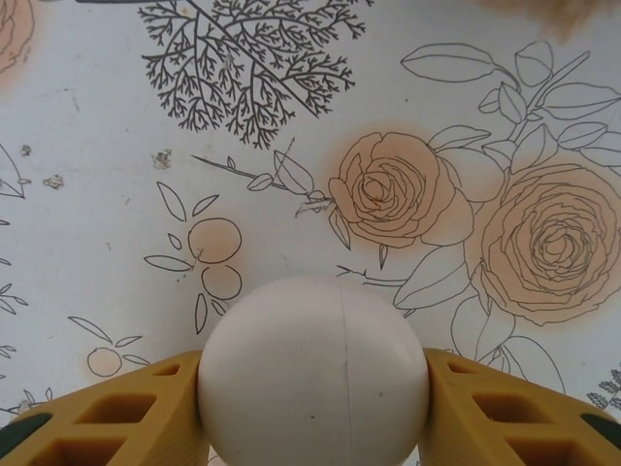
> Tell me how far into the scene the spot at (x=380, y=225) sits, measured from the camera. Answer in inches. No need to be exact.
I'd estimate 4 in.
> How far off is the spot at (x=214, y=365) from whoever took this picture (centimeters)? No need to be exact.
About 8 cm.
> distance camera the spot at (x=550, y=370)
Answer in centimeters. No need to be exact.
Its depth is about 10 cm.
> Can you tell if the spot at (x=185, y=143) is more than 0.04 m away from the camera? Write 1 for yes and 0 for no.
1
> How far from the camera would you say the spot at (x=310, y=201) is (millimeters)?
Looks like 89 mm.
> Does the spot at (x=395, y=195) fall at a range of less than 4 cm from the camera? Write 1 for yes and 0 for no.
0
